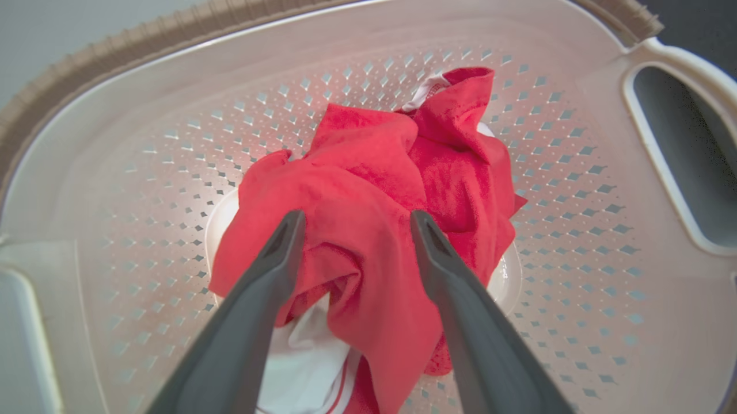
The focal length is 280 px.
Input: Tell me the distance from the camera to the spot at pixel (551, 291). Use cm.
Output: 21.0 centimeters
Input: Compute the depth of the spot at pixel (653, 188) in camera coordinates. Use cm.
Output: 14.2 centimeters
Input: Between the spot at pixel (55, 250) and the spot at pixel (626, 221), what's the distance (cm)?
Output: 27.9 centimeters
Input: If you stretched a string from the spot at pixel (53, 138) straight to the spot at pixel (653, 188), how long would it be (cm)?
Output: 26.9 centimeters
